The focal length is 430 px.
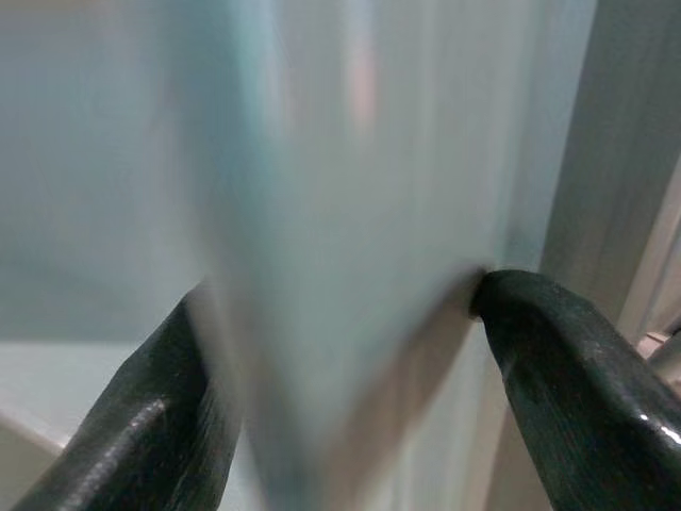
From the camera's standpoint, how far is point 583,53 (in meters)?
0.089

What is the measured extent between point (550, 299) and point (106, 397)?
0.228 ft

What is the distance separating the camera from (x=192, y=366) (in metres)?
0.068

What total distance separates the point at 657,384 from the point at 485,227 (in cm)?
4.3

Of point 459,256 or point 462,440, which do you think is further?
point 462,440

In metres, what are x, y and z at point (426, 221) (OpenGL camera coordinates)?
(0.016, 0.005, -0.079)

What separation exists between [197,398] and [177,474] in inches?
0.41

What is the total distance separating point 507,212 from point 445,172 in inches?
1.24

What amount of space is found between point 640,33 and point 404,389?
3.30 inches

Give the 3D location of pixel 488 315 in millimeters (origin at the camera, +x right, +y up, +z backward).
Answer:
(28, -12, -79)

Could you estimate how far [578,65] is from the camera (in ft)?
0.298

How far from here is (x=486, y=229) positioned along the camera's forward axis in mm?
92

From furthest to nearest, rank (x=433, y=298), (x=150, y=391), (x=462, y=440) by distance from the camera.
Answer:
(x=462, y=440), (x=433, y=298), (x=150, y=391)

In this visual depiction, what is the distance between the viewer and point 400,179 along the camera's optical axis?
71 millimetres

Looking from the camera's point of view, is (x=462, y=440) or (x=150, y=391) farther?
(x=462, y=440)

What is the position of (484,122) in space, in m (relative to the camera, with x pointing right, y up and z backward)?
(0.029, 0.025, -0.083)

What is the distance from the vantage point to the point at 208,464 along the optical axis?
6.8cm

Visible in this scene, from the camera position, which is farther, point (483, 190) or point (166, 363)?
point (483, 190)

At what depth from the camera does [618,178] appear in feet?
0.296

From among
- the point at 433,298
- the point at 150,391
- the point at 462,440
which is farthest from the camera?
the point at 462,440

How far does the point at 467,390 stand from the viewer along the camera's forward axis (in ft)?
0.338

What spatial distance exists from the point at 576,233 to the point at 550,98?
0.106ft

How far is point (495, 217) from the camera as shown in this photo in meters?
0.093
